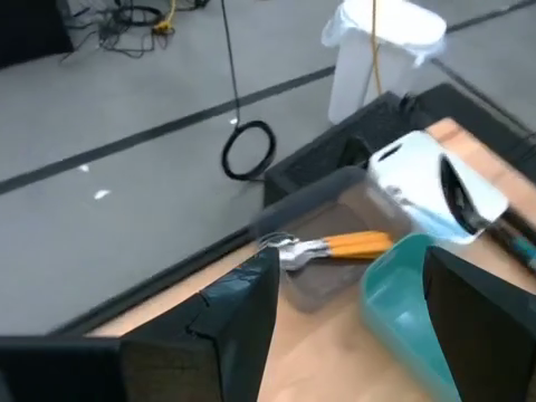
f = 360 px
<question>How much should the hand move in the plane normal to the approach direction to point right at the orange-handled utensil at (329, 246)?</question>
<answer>0.9 centimeters right, then 18.2 centimeters down.</answer>
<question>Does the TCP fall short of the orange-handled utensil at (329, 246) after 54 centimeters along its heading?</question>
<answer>No.</answer>
